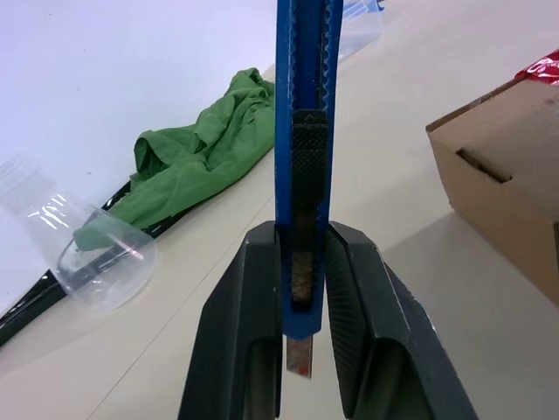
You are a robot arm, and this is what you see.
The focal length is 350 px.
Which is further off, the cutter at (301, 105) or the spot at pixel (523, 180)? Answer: spot at pixel (523, 180)
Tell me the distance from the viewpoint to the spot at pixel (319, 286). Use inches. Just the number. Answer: 3.8
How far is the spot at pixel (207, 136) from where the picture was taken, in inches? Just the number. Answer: 17.5
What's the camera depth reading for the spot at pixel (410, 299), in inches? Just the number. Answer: 2.6
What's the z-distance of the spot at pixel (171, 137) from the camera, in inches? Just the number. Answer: 18.7
